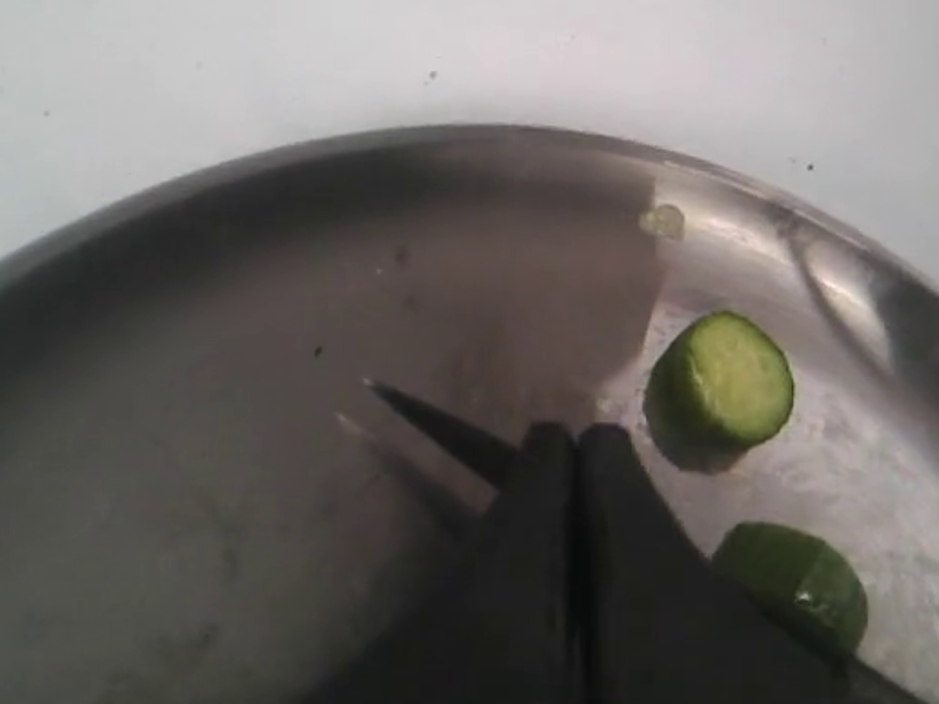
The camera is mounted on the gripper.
1. In order to align with the dull silver plate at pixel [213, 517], should the arm translate left or right? Reply in plain English.
I'd say left.
2. If I want the fingers aimed exactly at the cut slice at pixel [799, 581], how do I shift them without going forward? Reply in plain English.
3.5 cm right and 2.6 cm down to line up with the cut slice at pixel [799, 581].
3. Along the gripper's axis, how far is the cut slice at pixel [799, 581] ahead of the jaws? Reply in plain English.
Roughly 1.3 cm ahead of the tips.
